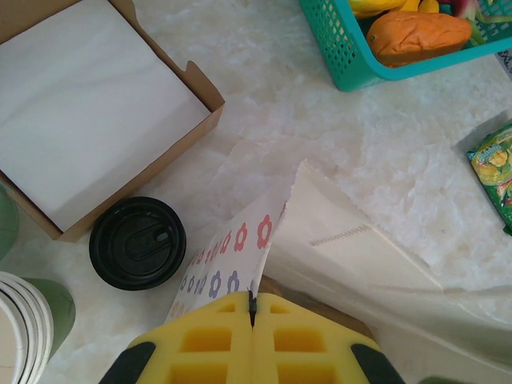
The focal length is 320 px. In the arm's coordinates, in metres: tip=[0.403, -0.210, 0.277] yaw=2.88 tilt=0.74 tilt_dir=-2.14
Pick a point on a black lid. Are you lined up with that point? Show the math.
Black lid: pixel (138, 242)
Where the gripper would land, going straight down: (186, 281)
Error right in the image ≈ -0.052 m
Error up in the image ≈ 0.039 m
Image right, in the arm's axes = (cos(yaw), sin(yaw)) = (cos(2.88), sin(2.88)) = (-0.966, 0.259)
Image up, in the arm's axes = (-sin(yaw), cos(yaw)) = (-0.259, -0.966)
Move = error right × image right + error up × image up = -0.052 × (-0.966, 0.259) + 0.039 × (-0.259, -0.966) = (0.040, -0.051) m
New position = tip + move = (0.403, -0.210) + (0.040, -0.051) = (0.443, -0.261) m
Distance to move = √(0.040² + (-0.051)²) = 0.065 m
Lined up (within 0.02 m)? 0.065 ≥ 0.02, so no
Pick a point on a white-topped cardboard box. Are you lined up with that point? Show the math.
White-topped cardboard box: pixel (20, 16)
Where the gripper would land, going straight down: (186, 281)
Error right in the image ≈ -0.183 m
Error up in the image ≈ 0.257 m
Image right, in the arm's axes = (cos(yaw), sin(yaw)) = (cos(2.88), sin(2.88)) = (-0.966, 0.259)
Image up, in the arm's axes = (-sin(yaw), cos(yaw)) = (-0.259, -0.966)
Move = error right × image right + error up × image up = -0.183 × (-0.966, 0.259) + 0.257 × (-0.259, -0.966) = (0.110, -0.296) m
New position = tip + move = (0.403, -0.210) + (0.110, -0.296) = (0.513, -0.506) m
Distance to move = √(0.110² + (-0.296)²) = 0.316 m
Lined up (within 0.02 m)? 0.316 ≥ 0.02, so no
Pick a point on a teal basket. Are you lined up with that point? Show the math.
Teal basket: pixel (354, 68)
Where the gripper would land, going straight down: (186, 281)
Error right in the image ≈ 0.174 m
Error up in the image ≈ 0.245 m
Image right, in the arm's axes = (cos(yaw), sin(yaw)) = (cos(2.88), sin(2.88)) = (-0.966, 0.259)
Image up, in the arm's axes = (-sin(yaw), cos(yaw)) = (-0.259, -0.966)
Move = error right × image right + error up × image up = 0.174 × (-0.966, 0.259) + 0.245 × (-0.259, -0.966) = (-0.232, -0.192) m
New position = tip + move = (0.403, -0.210) + (-0.232, -0.192) = (0.171, -0.402) m
Distance to move = √((-0.232)² + (-0.192)²) = 0.301 m
Lined up (within 0.02 m)? 0.301 ≥ 0.02, so no
